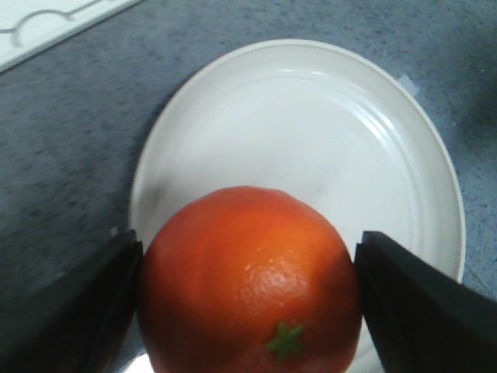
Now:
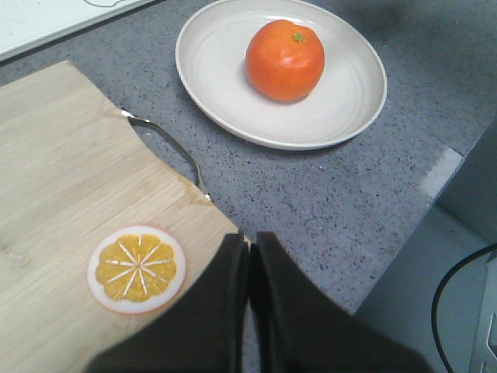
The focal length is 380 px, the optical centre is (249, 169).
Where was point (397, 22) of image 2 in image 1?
[473, 76]
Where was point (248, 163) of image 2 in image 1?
out of view
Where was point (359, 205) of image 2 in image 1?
out of view
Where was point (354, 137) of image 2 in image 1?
hidden
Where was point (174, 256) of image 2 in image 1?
out of view
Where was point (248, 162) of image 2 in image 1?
out of view
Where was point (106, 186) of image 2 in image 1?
out of view
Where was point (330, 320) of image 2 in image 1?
on the gripper
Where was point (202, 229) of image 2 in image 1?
out of view
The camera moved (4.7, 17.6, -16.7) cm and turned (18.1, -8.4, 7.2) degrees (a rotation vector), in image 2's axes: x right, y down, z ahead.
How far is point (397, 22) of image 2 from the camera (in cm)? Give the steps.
In image 1: (473, 76)
Lens distortion: small
With the camera's turn undone = (473, 76) rotated by (-18.1, 8.4, -7.2) degrees = (537, 162)
Shift in x = 537 - 397 = 140 px
Pixels from centre = 537 - 249 = 288 px
Depth = (focal length * move right - pixels from centre * move ahead) / shift = (380 * 4.7 - 288 * (-16.7)) / 140 = (1786 - (-4809.6)) / 140 = 6595.6 / 140 = 47.1 cm
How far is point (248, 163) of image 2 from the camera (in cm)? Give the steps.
In image 1: out of view, so can't triangulate
Depth ~ 32.2 cm
